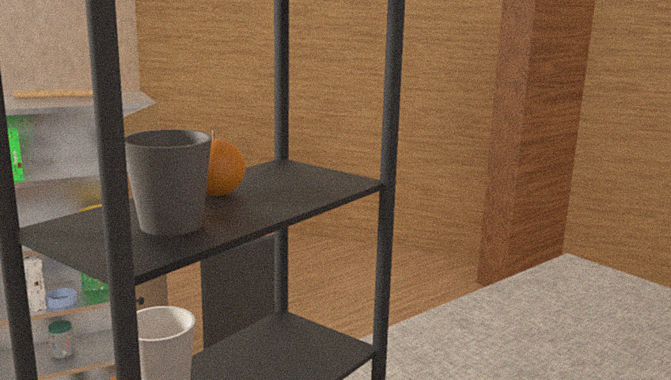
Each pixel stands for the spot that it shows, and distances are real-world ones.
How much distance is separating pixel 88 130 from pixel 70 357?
2.747 feet

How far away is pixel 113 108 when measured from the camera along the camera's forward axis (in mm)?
446

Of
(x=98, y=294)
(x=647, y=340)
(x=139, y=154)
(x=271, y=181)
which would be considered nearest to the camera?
(x=139, y=154)

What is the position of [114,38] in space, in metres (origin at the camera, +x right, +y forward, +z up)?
(-0.145, 0.436, 0.100)

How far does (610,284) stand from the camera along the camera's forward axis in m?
1.56

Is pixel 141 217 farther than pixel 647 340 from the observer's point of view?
No

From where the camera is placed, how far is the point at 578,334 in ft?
4.37

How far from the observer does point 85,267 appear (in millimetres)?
517

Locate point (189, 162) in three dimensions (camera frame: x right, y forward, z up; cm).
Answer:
(-12.4, 56.3, 2.3)

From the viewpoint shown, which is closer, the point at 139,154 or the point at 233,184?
the point at 139,154

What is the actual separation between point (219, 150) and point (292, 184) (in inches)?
4.25

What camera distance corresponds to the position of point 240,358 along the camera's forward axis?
79.6cm

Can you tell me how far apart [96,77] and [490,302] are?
3.881 ft

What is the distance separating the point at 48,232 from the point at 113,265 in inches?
5.62

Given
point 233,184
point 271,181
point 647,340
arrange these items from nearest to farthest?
point 233,184, point 271,181, point 647,340

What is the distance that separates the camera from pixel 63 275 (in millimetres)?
2508

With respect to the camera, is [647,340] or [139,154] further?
[647,340]

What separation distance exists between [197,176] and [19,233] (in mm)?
164

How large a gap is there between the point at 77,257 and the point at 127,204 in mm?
95

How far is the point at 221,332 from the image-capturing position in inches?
113.45

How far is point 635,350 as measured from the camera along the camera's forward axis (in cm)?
127.6

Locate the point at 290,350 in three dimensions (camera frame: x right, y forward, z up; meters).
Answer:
(-0.055, 0.817, -0.197)

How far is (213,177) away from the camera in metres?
0.67
